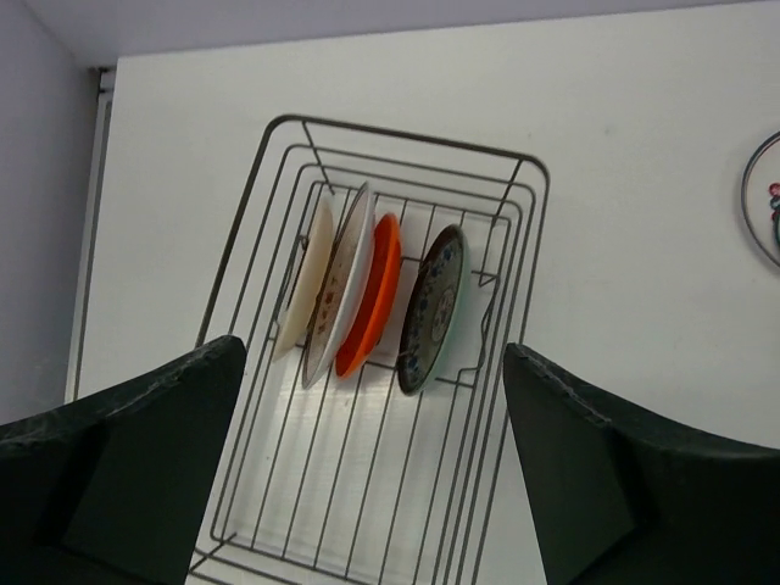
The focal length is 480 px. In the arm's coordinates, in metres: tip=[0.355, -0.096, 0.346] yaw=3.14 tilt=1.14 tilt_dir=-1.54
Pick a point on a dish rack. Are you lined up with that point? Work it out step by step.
Dish rack: at (350, 480)
Where the gripper would land, going straight down: (409, 401)
Gap right in the picture ≈ -0.057 m
Gap up in the picture ≈ -0.075 m
Picture right, in the arm's axes = (cos(yaw), sin(yaw)) = (cos(3.14), sin(3.14)) = (-1.000, 0.002)
Picture up, in the arm's axes = (-sin(yaw), cos(yaw)) = (-0.002, -1.000)
Move = gap right × picture right + gap up × picture up = -0.057 × (-1.000, 0.002) + (-0.075) × (-0.002, -1.000) = (0.057, 0.075) m
Goal = tip + move = (0.355, -0.096) + (0.057, 0.075) = (0.412, -0.021) m
Distance to move = √(0.057² + 0.075²) = 0.094 m
Lined up (within 0.02 m)? 0.094 ≥ 0.02, so no
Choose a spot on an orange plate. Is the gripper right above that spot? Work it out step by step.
Orange plate: at (374, 310)
Where the gripper would land, going straight down: (409, 401)
Gap right in the picture ≈ -0.021 m
Gap up in the picture ≈ 0.060 m
Picture right, in the arm's axes = (cos(yaw), sin(yaw)) = (cos(3.14), sin(3.14)) = (-1.000, 0.002)
Picture up, in the arm's axes = (-sin(yaw), cos(yaw)) = (-0.002, -1.000)
Move = gap right × picture right + gap up × picture up = -0.021 × (-1.000, 0.002) + 0.060 × (-0.002, -1.000) = (0.021, -0.060) m
Goal = tip + move = (0.355, -0.096) + (0.021, -0.060) = (0.376, -0.156) m
Distance to move = √(0.021² + (-0.060)²) = 0.064 m
Lined up (within 0.02 m)? 0.064 ≥ 0.02, so no
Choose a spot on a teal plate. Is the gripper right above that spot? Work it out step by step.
Teal plate: at (440, 291)
Where the gripper would land, going straight down: (409, 401)
Gap right in the picture ≈ 0.030 m
Gap up in the picture ≈ 0.094 m
Picture right, in the arm's axes = (cos(yaw), sin(yaw)) = (cos(3.14), sin(3.14)) = (-1.000, 0.002)
Picture up, in the arm's axes = (-sin(yaw), cos(yaw)) = (-0.002, -1.000)
Move = gap right × picture right + gap up × picture up = 0.030 × (-1.000, 0.002) + 0.094 × (-0.002, -1.000) = (-0.030, -0.094) m
Goal = tip + move = (0.355, -0.096) + (-0.030, -0.094) = (0.325, -0.190) m
Distance to move = √((-0.030)² + (-0.094)²) = 0.099 m
Lined up (within 0.02 m)? 0.099 ≥ 0.02, so no
